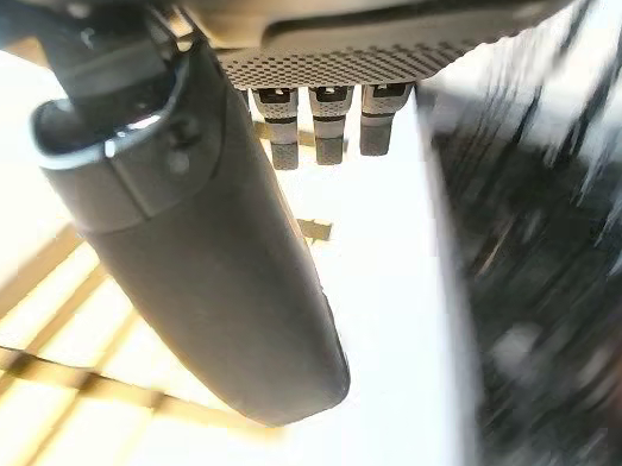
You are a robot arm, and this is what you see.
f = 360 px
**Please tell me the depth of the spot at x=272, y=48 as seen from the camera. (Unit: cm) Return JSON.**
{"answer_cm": 6.0}

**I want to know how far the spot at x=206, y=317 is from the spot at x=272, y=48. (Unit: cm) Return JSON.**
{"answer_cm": 5.0}

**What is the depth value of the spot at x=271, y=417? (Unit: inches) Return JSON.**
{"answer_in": 3.9}

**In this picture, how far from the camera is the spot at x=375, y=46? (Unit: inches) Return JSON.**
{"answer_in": 2.6}

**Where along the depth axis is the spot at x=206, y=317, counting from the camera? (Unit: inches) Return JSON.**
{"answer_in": 2.7}

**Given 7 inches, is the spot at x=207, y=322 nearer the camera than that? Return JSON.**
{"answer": true}

